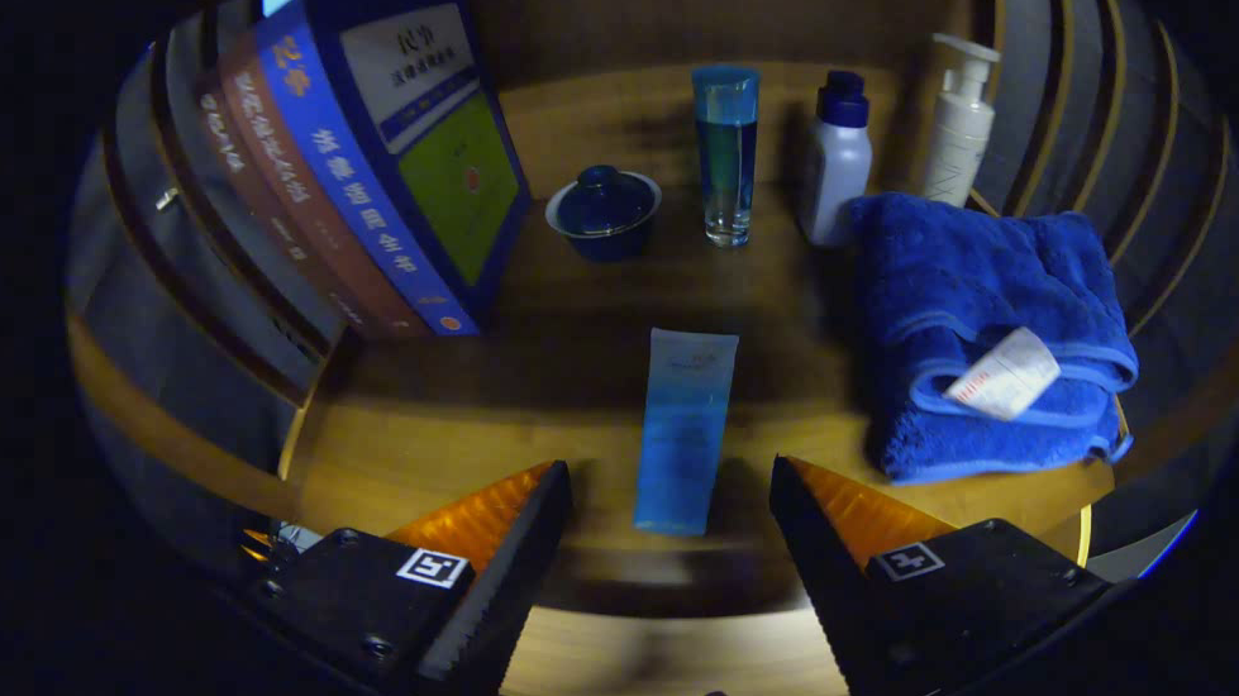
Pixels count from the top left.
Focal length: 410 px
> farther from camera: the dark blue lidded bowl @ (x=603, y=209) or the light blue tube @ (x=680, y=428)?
the dark blue lidded bowl
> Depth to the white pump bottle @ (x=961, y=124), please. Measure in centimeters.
19.3 centimeters
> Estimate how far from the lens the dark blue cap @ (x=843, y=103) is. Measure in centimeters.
18.1 centimeters
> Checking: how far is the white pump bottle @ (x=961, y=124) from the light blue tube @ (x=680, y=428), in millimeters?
270 millimeters
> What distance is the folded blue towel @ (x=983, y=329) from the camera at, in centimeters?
12.6 centimeters
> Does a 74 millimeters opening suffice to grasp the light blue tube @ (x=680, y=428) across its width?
yes
